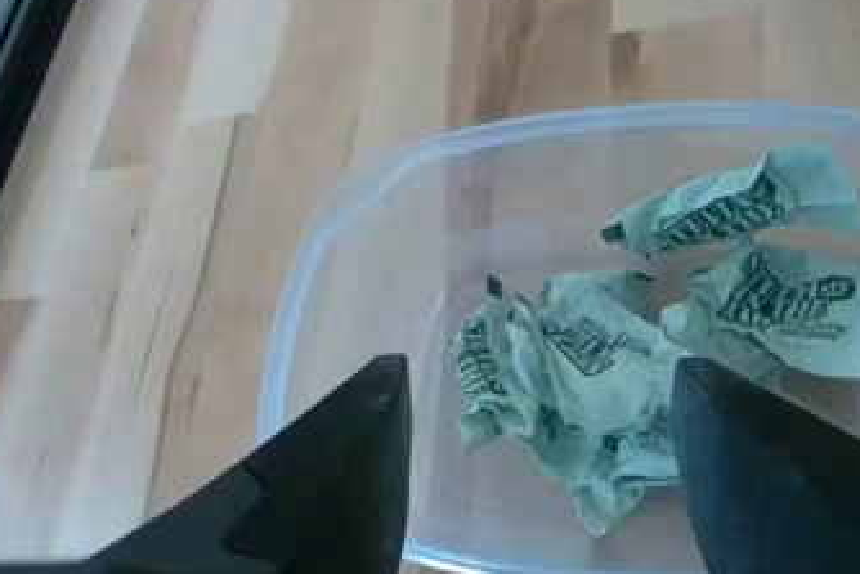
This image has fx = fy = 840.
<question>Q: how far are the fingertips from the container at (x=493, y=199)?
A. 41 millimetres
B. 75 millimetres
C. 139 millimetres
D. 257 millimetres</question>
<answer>C</answer>
